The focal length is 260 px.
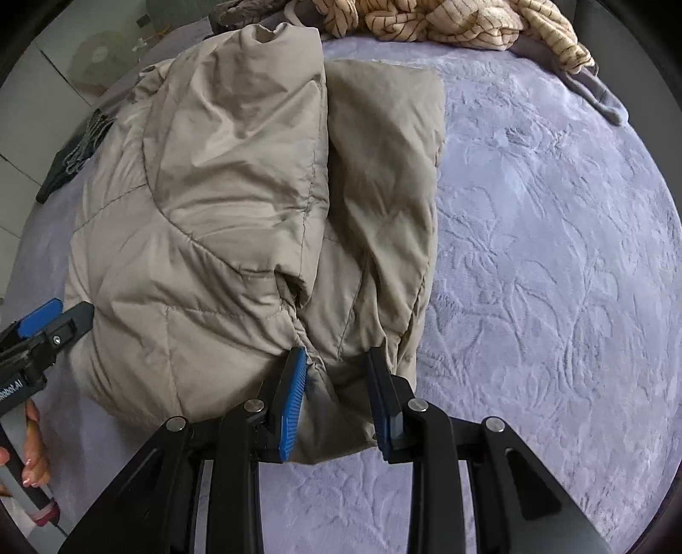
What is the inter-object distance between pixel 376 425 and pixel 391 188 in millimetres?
97

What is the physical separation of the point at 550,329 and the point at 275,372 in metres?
0.167

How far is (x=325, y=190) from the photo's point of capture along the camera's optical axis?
0.118 metres

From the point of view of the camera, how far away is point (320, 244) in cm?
11.6

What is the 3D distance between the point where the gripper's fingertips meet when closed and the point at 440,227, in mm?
105

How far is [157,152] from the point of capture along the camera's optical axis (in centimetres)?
10.3

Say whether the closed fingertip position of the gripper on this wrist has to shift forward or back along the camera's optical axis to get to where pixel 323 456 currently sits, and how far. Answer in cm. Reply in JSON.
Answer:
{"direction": "back", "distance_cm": 2.3}

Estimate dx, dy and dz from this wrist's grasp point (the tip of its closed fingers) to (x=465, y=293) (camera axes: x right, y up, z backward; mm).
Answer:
(77, 33, -13)

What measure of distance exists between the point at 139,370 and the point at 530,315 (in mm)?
223

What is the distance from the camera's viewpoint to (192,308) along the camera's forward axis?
0.341ft

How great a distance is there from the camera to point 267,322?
0.105 meters

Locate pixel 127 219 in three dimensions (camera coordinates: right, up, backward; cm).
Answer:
(-10.9, 3.6, -10.3)

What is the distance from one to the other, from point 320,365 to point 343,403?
2.1cm

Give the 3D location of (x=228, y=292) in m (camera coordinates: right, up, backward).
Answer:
(-0.043, -0.002, -0.101)

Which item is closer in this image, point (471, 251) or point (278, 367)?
point (278, 367)

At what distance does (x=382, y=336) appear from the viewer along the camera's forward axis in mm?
108

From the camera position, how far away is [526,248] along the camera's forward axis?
5.59 inches

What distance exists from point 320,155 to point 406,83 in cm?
6.7

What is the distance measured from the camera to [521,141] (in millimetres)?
166

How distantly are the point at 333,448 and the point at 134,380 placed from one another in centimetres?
10.5

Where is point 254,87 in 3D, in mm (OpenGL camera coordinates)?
(-40, 102, -99)

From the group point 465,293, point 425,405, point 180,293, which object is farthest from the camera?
point 465,293

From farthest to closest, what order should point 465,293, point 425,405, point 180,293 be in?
point 465,293
point 180,293
point 425,405

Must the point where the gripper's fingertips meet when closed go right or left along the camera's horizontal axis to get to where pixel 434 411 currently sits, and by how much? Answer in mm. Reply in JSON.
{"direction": "right", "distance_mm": 31}

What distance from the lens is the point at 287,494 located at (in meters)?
0.120

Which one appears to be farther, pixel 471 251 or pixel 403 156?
pixel 471 251
